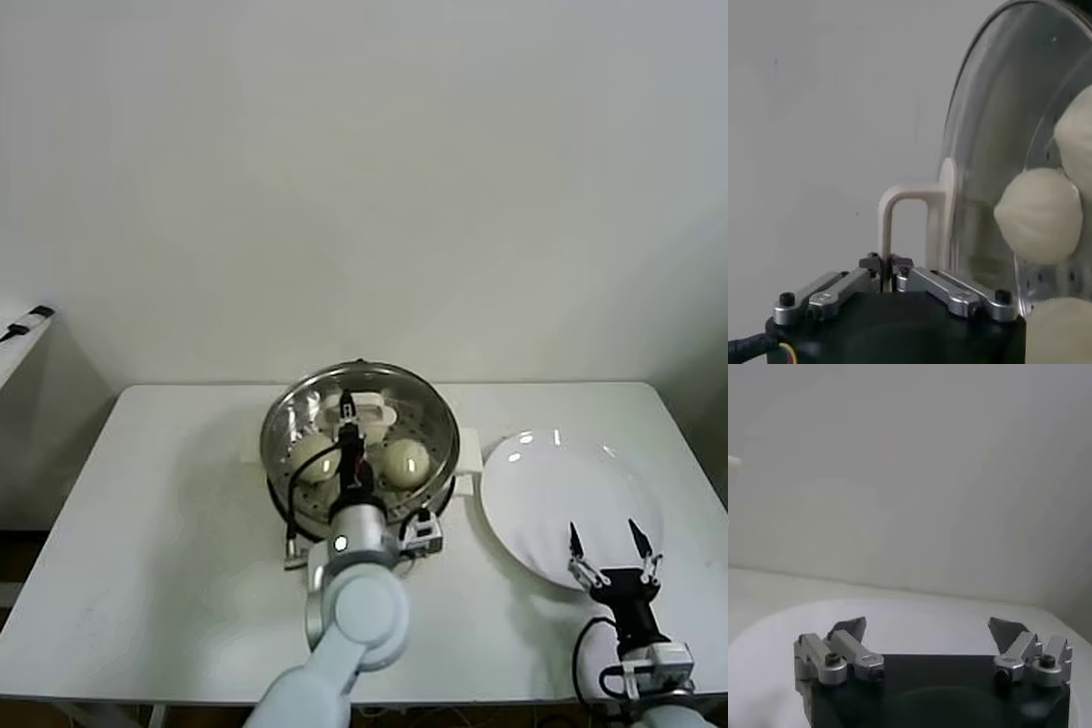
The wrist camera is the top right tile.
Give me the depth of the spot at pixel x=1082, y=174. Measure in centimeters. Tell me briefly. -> About 19.2 centimetres from the camera.
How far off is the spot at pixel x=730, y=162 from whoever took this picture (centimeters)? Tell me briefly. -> It's 47.9 centimetres away.
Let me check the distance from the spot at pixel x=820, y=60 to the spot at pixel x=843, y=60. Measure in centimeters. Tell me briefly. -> Roughly 3.4 centimetres.
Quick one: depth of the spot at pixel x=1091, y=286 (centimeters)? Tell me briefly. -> I'd say 24.5 centimetres.
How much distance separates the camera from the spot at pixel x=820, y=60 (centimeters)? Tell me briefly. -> Estimated at 46.2 centimetres.
